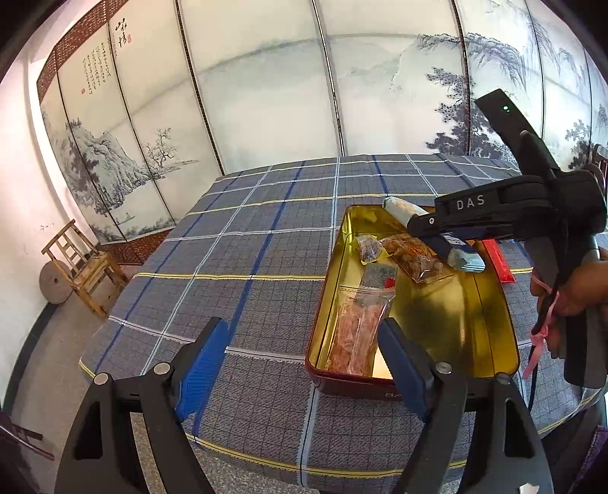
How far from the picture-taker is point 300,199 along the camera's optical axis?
18.51 inches

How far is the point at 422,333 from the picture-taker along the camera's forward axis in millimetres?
204

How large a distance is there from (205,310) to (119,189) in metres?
1.34

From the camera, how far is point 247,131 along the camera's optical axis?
2.544 feet

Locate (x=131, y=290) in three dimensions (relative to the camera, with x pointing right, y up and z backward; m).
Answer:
(-0.315, -0.059, -0.344)

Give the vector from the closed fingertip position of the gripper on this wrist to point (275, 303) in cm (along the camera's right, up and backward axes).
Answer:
(-3.2, -1.8, -14.2)

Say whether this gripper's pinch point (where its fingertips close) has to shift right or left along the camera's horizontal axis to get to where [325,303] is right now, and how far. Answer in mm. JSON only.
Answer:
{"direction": "right", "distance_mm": 21}

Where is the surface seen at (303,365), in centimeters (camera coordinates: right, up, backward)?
(0.0, -10.2, -20.6)

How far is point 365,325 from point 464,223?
0.382ft

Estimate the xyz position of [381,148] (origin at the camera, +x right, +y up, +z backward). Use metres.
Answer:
(0.285, 0.398, -0.749)

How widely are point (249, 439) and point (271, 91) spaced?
35.46 inches

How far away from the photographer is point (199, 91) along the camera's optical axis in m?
0.67

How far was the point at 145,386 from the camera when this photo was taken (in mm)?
57

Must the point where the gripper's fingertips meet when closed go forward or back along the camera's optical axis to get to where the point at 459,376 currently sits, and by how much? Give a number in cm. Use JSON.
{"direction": "back", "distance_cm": 6.9}

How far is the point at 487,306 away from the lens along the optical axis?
0.18 m

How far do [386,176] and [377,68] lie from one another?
1.446 feet

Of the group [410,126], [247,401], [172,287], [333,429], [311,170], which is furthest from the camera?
[410,126]

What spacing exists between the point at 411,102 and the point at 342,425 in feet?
2.87

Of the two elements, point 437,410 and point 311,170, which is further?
point 311,170

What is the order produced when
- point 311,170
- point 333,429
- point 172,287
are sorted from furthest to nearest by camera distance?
1. point 311,170
2. point 172,287
3. point 333,429

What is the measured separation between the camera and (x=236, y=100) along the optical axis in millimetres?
692

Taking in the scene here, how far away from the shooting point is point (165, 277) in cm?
35.2

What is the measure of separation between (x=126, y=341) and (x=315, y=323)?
28.5cm

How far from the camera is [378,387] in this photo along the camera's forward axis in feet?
0.47

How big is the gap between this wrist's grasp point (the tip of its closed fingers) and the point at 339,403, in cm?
10.3

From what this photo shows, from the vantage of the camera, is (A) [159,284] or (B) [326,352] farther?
(A) [159,284]

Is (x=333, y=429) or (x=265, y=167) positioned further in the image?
(x=265, y=167)
